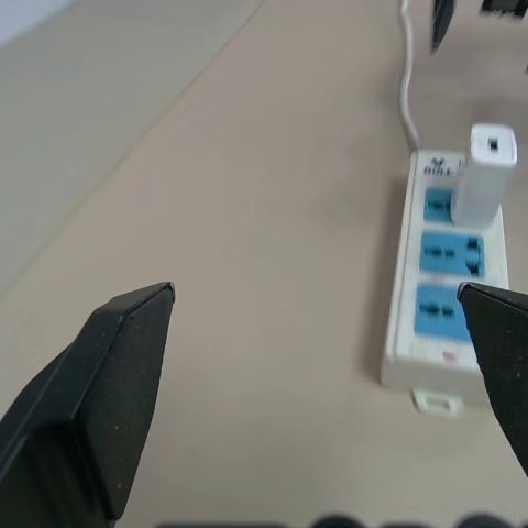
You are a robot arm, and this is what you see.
- To turn away from the power strip at [429, 351], should the wrist camera pan left or right?
A) right
B) left
- B)
- To move the white charger at [492, 156] off the picture by the shortest route, should it be slid right or left?
A) left
B) right
- B)
- Pushing the power strip at [429, 351] from its right side in the image, would it travel toward the edge or the middle of the photo?
A) the edge
B) the middle
- B)
- Measuring x from the photo's centre, increasing to the left, is the white charger at [492, 156]'s horizontal error negative or positive?
A) negative
B) positive
- A)
